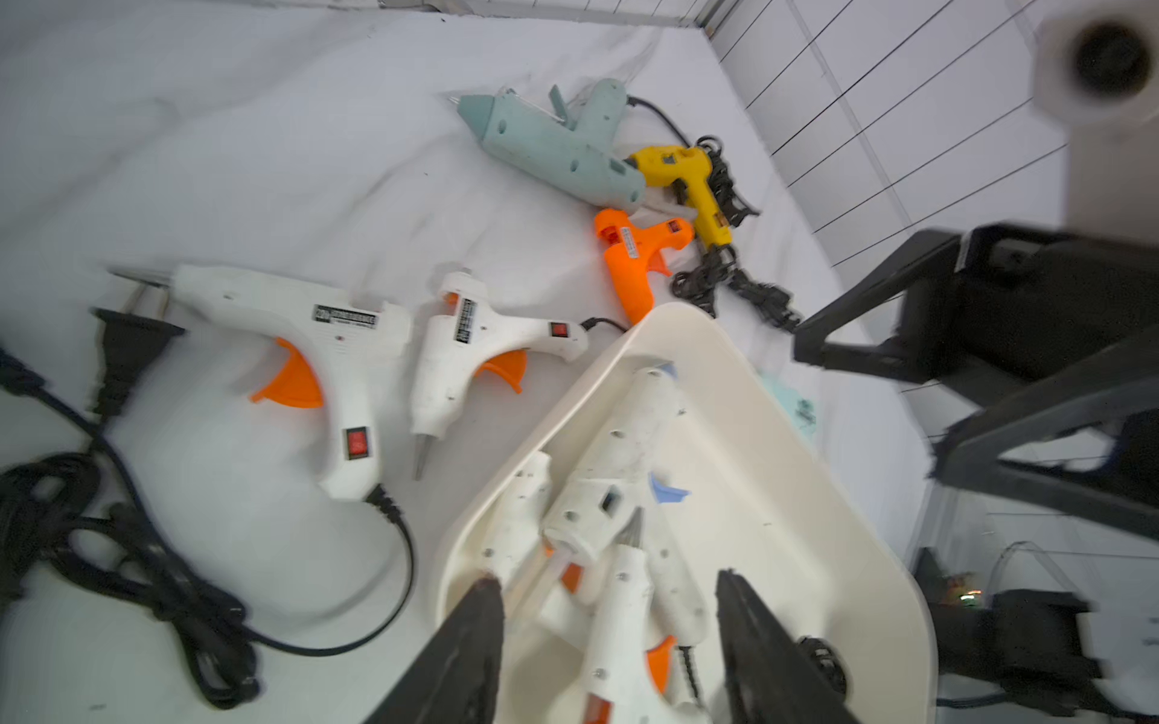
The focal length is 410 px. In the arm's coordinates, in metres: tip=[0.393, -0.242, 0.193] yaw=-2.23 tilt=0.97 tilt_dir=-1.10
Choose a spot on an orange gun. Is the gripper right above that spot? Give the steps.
Orange gun: at (634, 257)
Where the gripper would land: (436, 557)
Gap right in the picture ≈ 0.127 m
Gap up in the picture ≈ 0.220 m
Picture right, in the arm's axes = (cos(yaw), sin(yaw)) = (cos(-2.23), sin(-2.23)) = (-0.612, -0.790)
Picture up, in the arm's axes = (-sin(yaw), cos(yaw)) = (0.790, -0.612)
Move = gap right · picture right + gap up · picture up = 0.127 · (-0.612, -0.790) + 0.220 · (0.790, -0.612) = (0.096, -0.235) m
New position = tip + move = (0.393, -0.242) + (0.096, -0.235) = (0.489, -0.477) m
Distance to move = √(0.096² + (-0.235)²) = 0.254 m
Lined up (within 0.02 m)? 0.254 ≥ 0.02, so no
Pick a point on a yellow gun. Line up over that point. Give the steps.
Yellow gun: at (690, 178)
Where the gripper would land: (436, 557)
Gap right in the picture ≈ 0.200 m
Gap up in the picture ≈ 0.335 m
Picture right, in the arm's axes = (cos(yaw), sin(yaw)) = (cos(-2.23), sin(-2.23)) = (-0.612, -0.790)
Picture up, in the arm's axes = (-sin(yaw), cos(yaw)) = (0.790, -0.612)
Move = gap right · picture right + gap up · picture up = 0.200 · (-0.612, -0.790) + 0.335 · (0.790, -0.612) = (0.142, -0.363) m
New position = tip + move = (0.393, -0.242) + (0.142, -0.363) = (0.535, -0.605) m
Distance to move = √(0.142² + (-0.363)²) = 0.390 m
Lined up before moving (within 0.02 m)? 0.390 ≥ 0.02, so no
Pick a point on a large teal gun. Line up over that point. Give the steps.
Large teal gun: at (558, 144)
Where the gripper would land: (436, 557)
Gap right in the picture ≈ 0.048 m
Gap up in the picture ≈ 0.288 m
Picture right, in the arm's axes = (cos(yaw), sin(yaw)) = (cos(-2.23), sin(-2.23)) = (-0.612, -0.790)
Picture up, in the arm's axes = (-sin(yaw), cos(yaw)) = (0.790, -0.612)
Move = gap right · picture right + gap up · picture up = 0.048 · (-0.612, -0.790) + 0.288 · (0.790, -0.612) = (0.198, -0.214) m
New position = tip + move = (0.393, -0.242) + (0.198, -0.214) = (0.591, -0.456) m
Distance to move = √(0.198² + (-0.214)²) = 0.292 m
Lined up before moving (within 0.02 m)? 0.292 ≥ 0.02, so no
